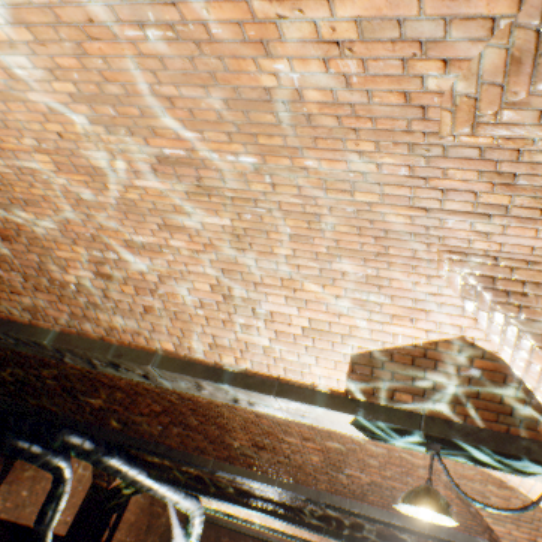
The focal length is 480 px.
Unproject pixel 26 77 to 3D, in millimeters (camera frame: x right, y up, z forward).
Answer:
(-1285, 1039, 2541)

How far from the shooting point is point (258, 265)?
11.2 feet

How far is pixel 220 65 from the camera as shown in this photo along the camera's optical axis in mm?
1999

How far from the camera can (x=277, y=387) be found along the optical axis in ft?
14.5

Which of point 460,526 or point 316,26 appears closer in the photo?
point 316,26

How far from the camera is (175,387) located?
5188 millimetres

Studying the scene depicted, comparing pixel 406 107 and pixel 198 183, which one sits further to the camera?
pixel 198 183

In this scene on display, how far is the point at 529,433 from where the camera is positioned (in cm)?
363

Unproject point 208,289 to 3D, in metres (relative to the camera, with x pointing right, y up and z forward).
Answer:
(-0.46, -0.11, 3.88)

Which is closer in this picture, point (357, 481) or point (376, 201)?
point (376, 201)

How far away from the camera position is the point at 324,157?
7.65ft

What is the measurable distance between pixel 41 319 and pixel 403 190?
4.33m

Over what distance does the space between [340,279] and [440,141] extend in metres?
1.39

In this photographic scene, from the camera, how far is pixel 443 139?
76.8 inches

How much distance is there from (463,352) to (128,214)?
2518 millimetres

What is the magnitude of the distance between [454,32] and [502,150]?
2.09ft

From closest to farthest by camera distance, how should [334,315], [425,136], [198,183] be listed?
1. [425,136]
2. [198,183]
3. [334,315]

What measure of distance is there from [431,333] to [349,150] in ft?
5.26

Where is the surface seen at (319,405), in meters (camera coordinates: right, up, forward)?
(0.43, -1.08, 4.22)

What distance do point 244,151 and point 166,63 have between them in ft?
1.98

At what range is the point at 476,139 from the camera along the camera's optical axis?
1.89 m

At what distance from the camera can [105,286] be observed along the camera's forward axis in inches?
174

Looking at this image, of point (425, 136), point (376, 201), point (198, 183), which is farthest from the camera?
point (198, 183)
